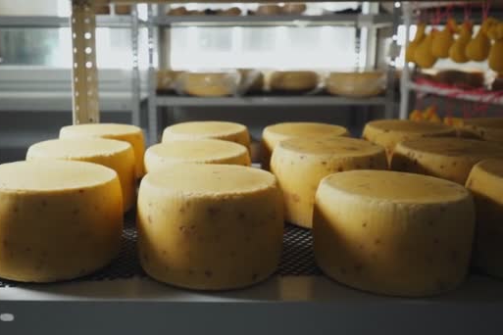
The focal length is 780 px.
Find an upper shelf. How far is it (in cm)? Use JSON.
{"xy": [274, 20], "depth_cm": 320.9}
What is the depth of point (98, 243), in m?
1.448
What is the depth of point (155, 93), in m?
3.302
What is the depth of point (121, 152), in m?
1.614
